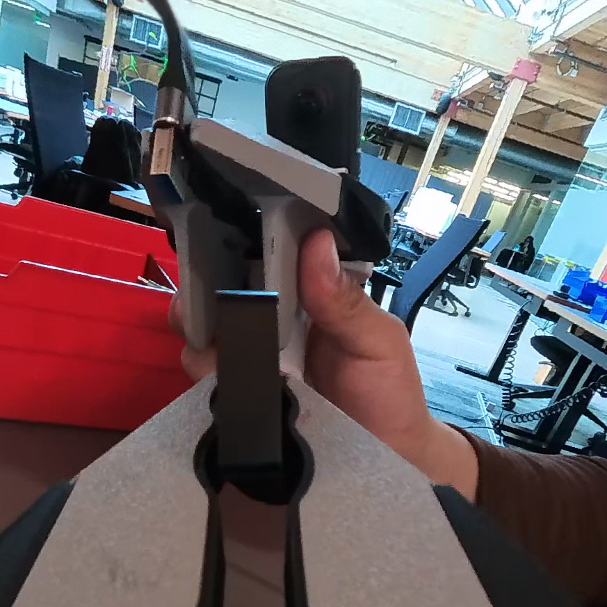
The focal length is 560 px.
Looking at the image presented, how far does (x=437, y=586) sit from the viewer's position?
71 millimetres

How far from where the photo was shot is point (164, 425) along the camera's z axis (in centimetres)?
10.4

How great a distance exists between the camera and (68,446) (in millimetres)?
319

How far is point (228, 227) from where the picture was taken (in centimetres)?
20.9
